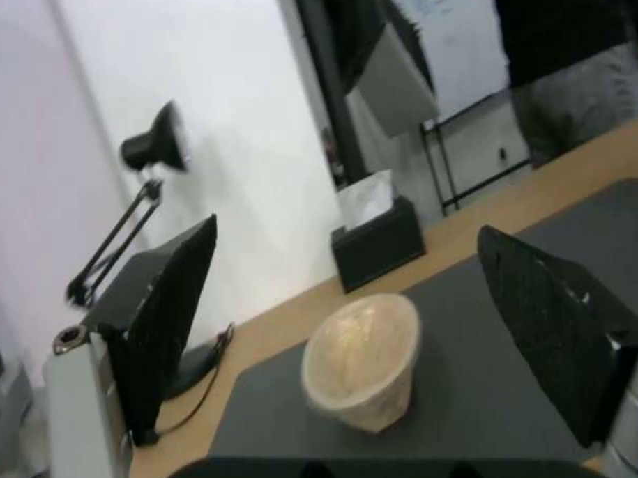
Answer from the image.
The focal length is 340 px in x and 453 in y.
The point at (375, 115) and the point at (282, 300): which of them is farther from the lens? point at (375, 115)
In the actual world, the point at (544, 12) is how far from the point at (443, 28)? Use millimeters. No need to be exact. Digits only. 1898
Which is the closer of the two, the point at (231, 231) or the point at (204, 361)? point at (204, 361)
At what distance from the camera does the point at (544, 12) appear? Use millimeters. No need to be exact. Digits only. 1040
Depth check: which is nearer the camera, the point at (443, 28) or the point at (258, 336)? point at (258, 336)
